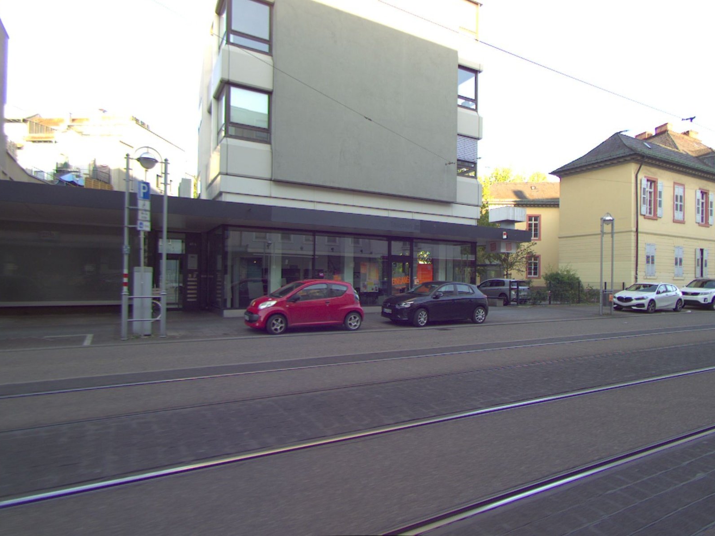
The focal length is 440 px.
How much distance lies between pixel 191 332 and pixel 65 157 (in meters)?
38.2

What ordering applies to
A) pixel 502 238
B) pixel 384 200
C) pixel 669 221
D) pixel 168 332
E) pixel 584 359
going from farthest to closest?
1. pixel 669 221
2. pixel 502 238
3. pixel 384 200
4. pixel 168 332
5. pixel 584 359

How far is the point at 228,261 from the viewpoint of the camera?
57.7 feet

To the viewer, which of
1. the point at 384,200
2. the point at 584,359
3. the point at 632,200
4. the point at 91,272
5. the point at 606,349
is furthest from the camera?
the point at 632,200

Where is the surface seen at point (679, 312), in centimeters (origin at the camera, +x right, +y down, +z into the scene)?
(1434, 193, 1901)

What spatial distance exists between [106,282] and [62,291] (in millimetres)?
1307

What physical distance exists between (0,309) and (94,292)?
8.78ft

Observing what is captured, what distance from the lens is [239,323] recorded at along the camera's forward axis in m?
13.5

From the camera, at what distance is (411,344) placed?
969 cm

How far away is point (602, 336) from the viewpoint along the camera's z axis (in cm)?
1018

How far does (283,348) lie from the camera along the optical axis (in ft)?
30.4

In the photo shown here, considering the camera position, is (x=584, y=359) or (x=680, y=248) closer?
(x=584, y=359)

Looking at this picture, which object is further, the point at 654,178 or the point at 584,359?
the point at 654,178

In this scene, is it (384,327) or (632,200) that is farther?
(632,200)

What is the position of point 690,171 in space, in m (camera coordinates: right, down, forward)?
(23.86, -6.63, 30.55)

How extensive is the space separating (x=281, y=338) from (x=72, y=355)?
13.6ft

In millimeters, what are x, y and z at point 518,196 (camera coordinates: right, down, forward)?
(16711, -7148, 45043)

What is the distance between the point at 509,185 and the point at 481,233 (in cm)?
3105

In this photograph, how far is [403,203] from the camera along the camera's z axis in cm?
1936

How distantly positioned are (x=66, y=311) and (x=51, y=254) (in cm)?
195

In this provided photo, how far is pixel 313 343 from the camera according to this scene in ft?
32.6

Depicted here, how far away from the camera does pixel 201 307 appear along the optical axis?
1829 centimetres

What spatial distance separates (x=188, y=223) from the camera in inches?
732
